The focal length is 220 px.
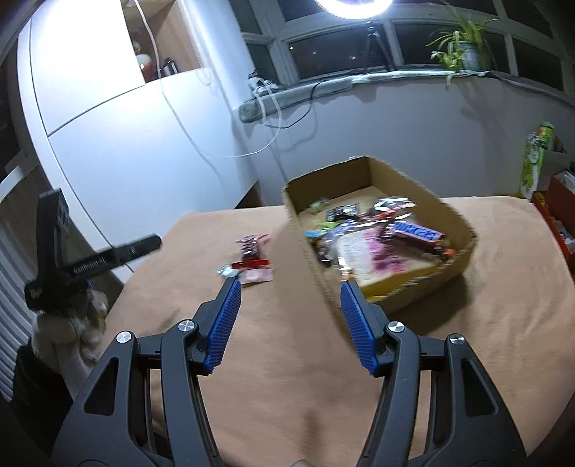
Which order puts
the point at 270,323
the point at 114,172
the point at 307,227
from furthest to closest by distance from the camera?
the point at 114,172
the point at 307,227
the point at 270,323

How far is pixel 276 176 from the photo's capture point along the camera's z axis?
88.2 centimetres

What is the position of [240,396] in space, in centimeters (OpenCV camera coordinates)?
(-5.0, 17.4, 17.5)

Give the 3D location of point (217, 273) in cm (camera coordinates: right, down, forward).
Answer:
(-11.5, 7.6, 33.9)

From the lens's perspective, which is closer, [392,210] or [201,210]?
[392,210]

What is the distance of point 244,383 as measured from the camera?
187 millimetres

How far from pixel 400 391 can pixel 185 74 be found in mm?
816

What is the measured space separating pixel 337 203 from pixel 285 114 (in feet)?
1.57

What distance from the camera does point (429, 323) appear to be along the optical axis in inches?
6.95

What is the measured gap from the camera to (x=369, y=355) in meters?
0.07

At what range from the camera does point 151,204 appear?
484mm

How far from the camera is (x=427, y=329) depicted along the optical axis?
172 mm

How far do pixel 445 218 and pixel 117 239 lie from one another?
608 millimetres

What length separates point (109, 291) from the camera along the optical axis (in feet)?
1.21

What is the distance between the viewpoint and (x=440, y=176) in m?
0.63

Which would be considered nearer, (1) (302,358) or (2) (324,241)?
(1) (302,358)

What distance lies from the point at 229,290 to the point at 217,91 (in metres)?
0.81
